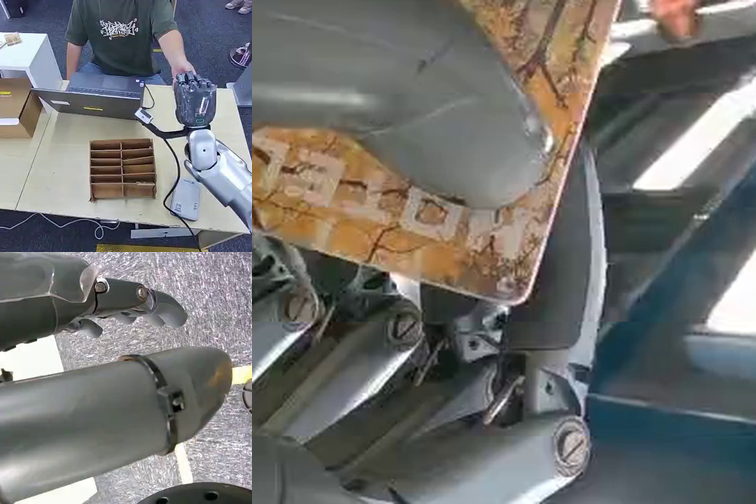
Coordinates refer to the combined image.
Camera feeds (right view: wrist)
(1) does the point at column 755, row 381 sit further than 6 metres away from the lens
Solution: No.
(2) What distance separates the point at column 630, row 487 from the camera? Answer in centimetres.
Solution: 259.2 centimetres.
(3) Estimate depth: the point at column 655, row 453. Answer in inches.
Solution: 104.6 inches.
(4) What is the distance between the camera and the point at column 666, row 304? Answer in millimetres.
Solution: 3356 millimetres.
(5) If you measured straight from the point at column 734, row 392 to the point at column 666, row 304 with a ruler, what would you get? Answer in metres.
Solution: 0.639 metres.
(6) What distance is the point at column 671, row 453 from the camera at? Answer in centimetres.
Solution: 260.7 centimetres.
